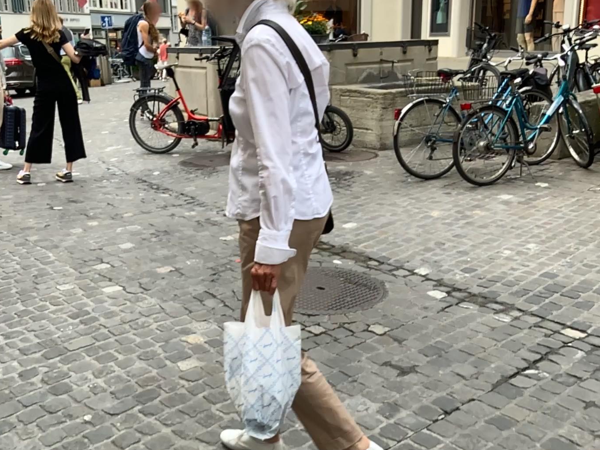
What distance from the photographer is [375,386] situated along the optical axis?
2779 mm

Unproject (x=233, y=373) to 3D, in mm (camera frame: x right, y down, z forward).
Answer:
(-168, 376, 1779)

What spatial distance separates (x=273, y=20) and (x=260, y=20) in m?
0.03

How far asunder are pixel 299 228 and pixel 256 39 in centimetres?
50

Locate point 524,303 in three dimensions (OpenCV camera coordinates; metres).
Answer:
(1.13, 0.40, 3.64)

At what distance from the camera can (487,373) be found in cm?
290

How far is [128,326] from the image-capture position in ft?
10.9

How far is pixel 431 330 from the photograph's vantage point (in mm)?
3324

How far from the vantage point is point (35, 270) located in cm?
415

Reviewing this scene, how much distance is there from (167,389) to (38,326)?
97 cm

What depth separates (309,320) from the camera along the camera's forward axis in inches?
134

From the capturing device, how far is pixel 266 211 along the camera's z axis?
1792 millimetres

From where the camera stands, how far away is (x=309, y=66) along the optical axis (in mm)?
1820

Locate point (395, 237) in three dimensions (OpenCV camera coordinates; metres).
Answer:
(0.63, 0.08, 4.70)

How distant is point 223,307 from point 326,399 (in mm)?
1712

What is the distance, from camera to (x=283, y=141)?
1.76 meters
